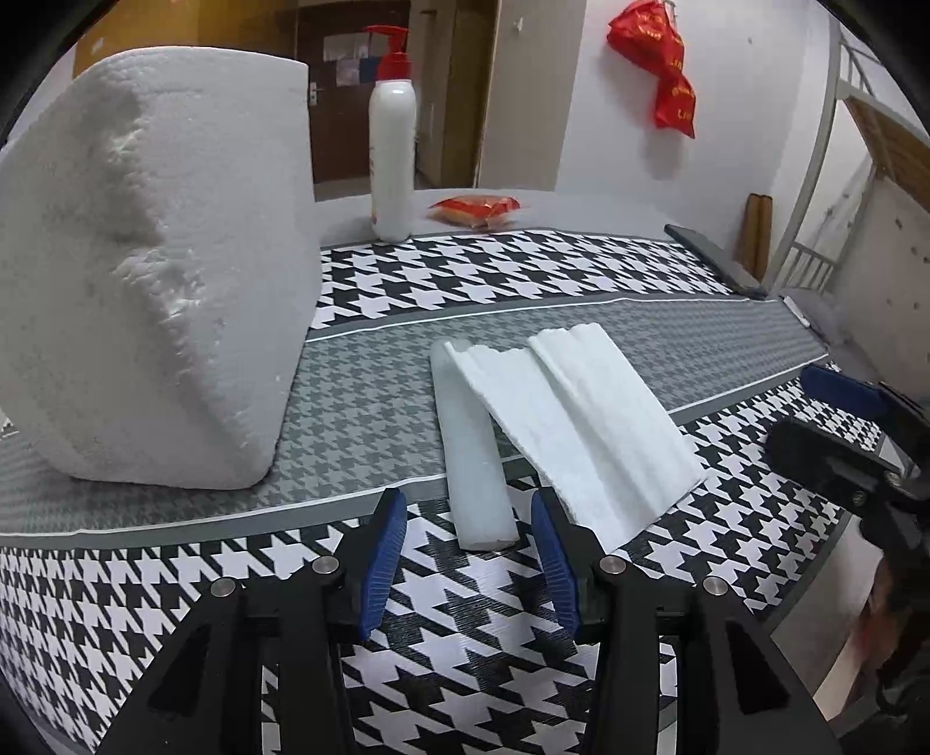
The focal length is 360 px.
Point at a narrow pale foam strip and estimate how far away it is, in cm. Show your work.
Position in the image: (474, 453)
Opposite edges: (443, 451), (496, 440)
Apparent size = sqrt((496 - 443)^2 + (451 - 440)^2) = 54 px
True size ≈ 2.3 cm
Distance from the camera = focal length * true size / apparent size = 360 * 2.3 / 54 = 15.3 cm
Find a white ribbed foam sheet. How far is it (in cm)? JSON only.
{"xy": [581, 424], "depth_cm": 16.4}
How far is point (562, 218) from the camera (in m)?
0.368
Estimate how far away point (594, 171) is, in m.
1.121
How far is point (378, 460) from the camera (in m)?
0.147
